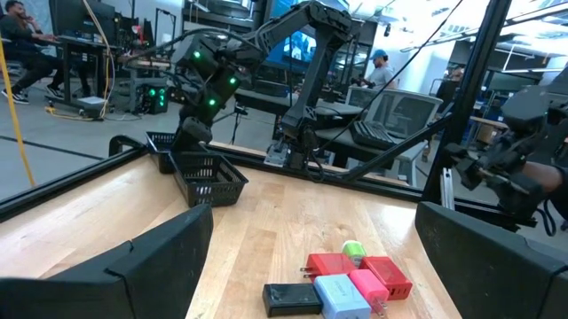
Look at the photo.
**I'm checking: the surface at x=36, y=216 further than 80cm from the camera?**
No

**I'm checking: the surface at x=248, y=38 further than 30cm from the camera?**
Yes

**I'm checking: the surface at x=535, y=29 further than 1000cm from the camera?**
No

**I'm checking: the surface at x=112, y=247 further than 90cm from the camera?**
No

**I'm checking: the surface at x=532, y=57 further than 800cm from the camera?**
No

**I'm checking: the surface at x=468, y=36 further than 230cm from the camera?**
Yes

